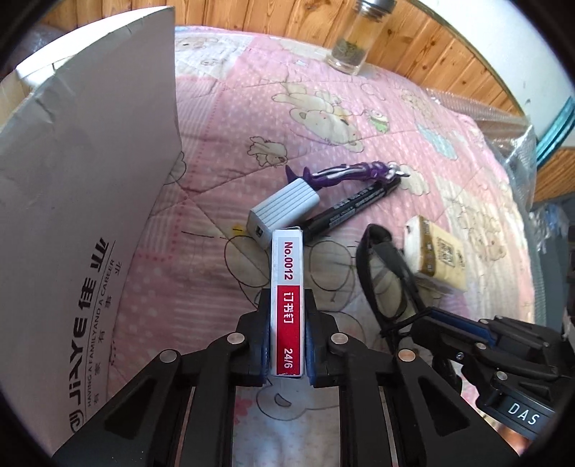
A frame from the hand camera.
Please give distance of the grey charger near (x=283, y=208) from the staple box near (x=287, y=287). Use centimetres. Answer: 5.2 centimetres
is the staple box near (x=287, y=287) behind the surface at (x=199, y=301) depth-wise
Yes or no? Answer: no
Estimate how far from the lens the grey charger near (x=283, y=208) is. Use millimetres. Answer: 130 millimetres
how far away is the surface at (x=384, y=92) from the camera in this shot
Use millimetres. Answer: 310 millimetres
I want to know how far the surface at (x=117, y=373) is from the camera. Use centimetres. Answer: 9.0 centimetres
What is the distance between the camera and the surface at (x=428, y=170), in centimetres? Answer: 24.2 centimetres
